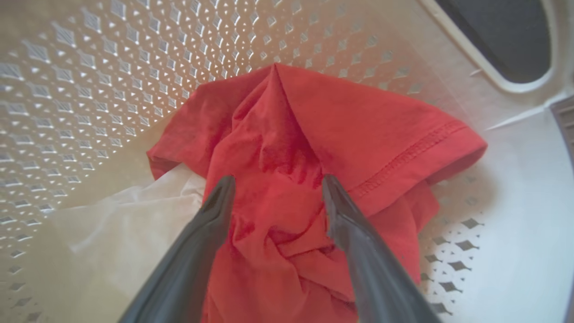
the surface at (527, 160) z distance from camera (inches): 3.8
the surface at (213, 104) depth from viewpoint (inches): 5.9
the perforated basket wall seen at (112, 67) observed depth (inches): 4.3
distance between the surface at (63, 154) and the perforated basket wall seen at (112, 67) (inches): 2.4
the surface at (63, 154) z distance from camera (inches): 4.8
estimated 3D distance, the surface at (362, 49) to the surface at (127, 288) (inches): 9.0
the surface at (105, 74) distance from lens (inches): 4.3
